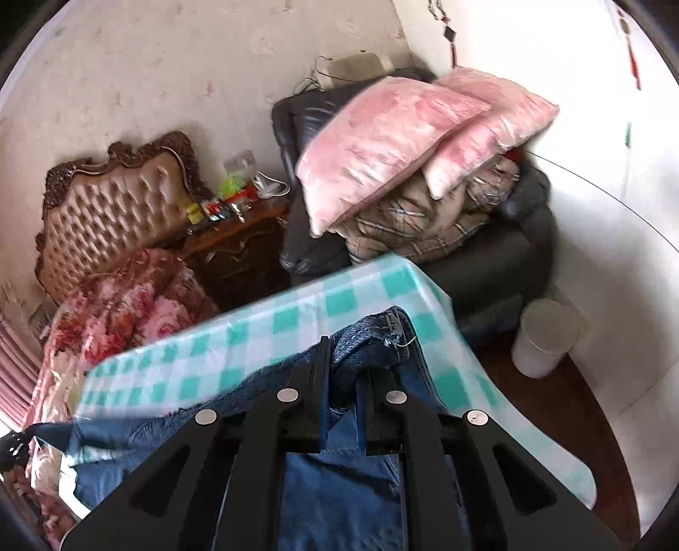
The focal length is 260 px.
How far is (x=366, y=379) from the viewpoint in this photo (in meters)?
0.092

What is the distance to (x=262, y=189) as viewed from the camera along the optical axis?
3.627 ft

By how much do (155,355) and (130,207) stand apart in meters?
1.115

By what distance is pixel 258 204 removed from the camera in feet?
3.569

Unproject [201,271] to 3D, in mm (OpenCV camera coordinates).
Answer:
(-626, -41, 1049)

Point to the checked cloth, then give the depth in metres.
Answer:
(297, 314), 0.465 metres

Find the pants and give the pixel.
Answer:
[374, 335]

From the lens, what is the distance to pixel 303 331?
432 millimetres

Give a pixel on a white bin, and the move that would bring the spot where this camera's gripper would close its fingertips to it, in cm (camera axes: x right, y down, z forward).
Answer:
(548, 335), offset (66.7, 14.0, 51.0)

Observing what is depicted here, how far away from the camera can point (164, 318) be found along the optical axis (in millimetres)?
868

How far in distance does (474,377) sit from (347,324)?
0.212m

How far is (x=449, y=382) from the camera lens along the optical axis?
28.3 centimetres

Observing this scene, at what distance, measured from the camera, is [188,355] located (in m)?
0.477

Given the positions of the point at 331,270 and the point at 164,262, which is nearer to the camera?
the point at 331,270

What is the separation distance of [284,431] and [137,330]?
3.782ft

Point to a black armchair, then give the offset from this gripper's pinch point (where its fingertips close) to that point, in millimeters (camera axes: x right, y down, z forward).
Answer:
(501, 271), offset (438, -62, 496)

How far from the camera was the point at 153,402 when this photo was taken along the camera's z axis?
0.405 m

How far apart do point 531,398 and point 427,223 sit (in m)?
0.700

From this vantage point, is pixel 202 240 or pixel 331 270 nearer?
pixel 331 270

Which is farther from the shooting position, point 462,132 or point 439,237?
point 439,237

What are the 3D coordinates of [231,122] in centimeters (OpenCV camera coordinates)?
(-55.0, -79.3, 104.6)
